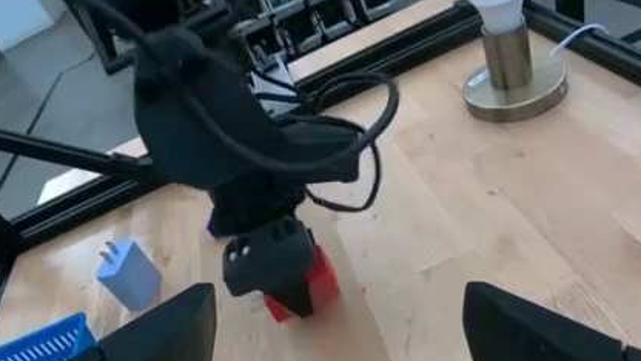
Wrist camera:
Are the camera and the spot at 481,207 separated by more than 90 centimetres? No.
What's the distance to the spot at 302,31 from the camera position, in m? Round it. 2.25 metres.
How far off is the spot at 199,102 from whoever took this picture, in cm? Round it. 24 centimetres.
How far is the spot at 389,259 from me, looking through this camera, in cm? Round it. 42 centimetres.
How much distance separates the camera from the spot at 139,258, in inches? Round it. 19 inches.
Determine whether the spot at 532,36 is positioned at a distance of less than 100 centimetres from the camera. Yes.
